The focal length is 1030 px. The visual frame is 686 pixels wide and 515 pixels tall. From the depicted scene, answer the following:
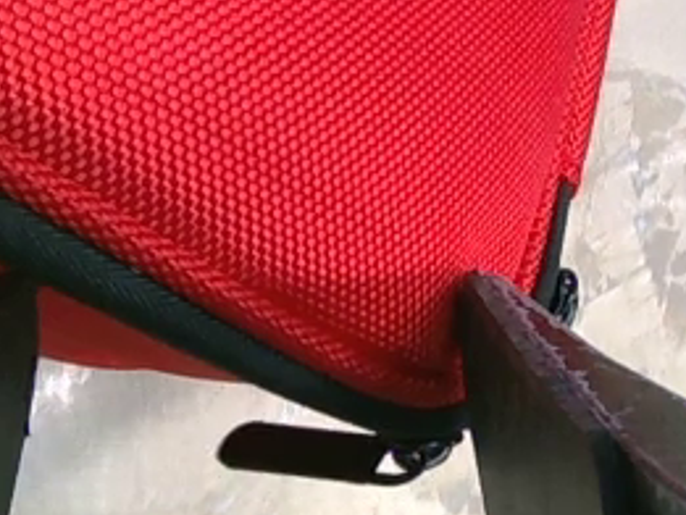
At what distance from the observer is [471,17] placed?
6.03 inches

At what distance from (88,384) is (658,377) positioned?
235 mm

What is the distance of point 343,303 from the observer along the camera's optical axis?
0.135 metres

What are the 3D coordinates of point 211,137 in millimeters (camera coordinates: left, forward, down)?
(16, 122, -14)

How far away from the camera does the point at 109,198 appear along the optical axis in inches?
4.47

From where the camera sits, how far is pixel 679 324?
0.393m

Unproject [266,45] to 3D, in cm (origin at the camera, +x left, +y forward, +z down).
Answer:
(1.0, 12.7, -2.7)

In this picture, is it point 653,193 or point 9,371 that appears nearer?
point 9,371

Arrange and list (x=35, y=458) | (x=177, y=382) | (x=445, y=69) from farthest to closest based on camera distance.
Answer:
(x=177, y=382)
(x=35, y=458)
(x=445, y=69)

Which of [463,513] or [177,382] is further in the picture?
[463,513]

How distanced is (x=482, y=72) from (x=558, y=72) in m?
0.022

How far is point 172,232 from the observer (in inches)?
4.67

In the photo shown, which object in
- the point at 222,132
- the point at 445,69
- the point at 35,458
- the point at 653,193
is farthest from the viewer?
the point at 653,193

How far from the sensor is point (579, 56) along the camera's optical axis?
176 millimetres

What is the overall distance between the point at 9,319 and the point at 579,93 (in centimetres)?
10.2

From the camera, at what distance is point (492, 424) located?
0.425 ft

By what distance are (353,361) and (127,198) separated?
3.9 cm

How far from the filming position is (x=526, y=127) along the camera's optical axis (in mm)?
162

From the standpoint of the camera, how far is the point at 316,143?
0.435ft

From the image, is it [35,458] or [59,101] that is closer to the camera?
[59,101]

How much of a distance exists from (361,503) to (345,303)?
146 millimetres

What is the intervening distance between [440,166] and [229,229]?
0.038 metres

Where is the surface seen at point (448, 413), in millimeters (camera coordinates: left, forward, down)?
(-14, 147, 21)
